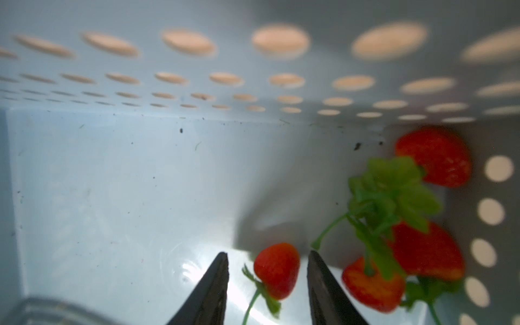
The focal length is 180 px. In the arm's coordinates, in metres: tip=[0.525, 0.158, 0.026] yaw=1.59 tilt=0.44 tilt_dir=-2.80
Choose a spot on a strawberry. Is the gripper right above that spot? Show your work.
Strawberry: at (277, 269)
Spot straight below the gripper: (262, 264)
Offset right in the picture ≈ 0.008 m
Offset up in the picture ≈ 0.001 m
Picture right, in the arm's axes = (cos(yaw), sin(yaw)) = (cos(1.59), sin(1.59)) = (-0.019, 1.000)
Picture up, in the arm's axes = (-sin(yaw), cos(yaw)) = (-1.000, -0.019)
Move = offset right × picture right + offset up × picture up = 0.008 × (-0.019, 1.000) + 0.001 × (-1.000, -0.019) = (-0.001, 0.008) m
New position = tip + move = (0.525, 0.158) + (-0.001, 0.008) = (0.524, 0.166) m
Length of the move = √((-0.001)² + 0.008²) = 0.008 m
Lined up (within 0.02 m)? 0.008 < 0.02, so yes
